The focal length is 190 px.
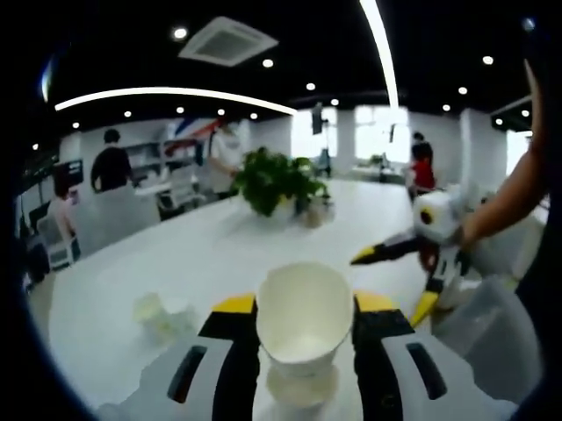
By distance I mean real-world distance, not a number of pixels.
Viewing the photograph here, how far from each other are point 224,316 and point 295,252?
0.49 meters

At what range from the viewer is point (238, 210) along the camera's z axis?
98.9 cm

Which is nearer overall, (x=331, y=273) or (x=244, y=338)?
(x=244, y=338)

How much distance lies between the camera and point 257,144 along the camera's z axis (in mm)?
6355

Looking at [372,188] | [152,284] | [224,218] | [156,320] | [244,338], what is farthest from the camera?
[372,188]

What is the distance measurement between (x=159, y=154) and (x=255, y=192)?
483.7 cm

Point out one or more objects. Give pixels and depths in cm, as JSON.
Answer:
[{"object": "paper cup", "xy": [304, 316], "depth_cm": 10.7}]

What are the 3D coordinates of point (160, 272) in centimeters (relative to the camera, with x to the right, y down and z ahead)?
(-42.5, 17.4, 43.5)

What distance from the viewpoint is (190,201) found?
2.51m

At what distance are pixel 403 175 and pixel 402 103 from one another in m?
2.97

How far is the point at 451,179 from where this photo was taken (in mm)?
3780

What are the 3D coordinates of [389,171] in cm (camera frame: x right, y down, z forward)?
(148.7, -72.7, 278.4)

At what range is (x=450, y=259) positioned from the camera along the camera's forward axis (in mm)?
214

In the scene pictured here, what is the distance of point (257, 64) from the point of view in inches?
109.28

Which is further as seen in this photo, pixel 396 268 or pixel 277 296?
pixel 396 268

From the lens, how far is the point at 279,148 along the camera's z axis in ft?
19.67

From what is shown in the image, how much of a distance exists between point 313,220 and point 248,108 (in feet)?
22.30

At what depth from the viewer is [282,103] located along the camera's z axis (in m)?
4.99
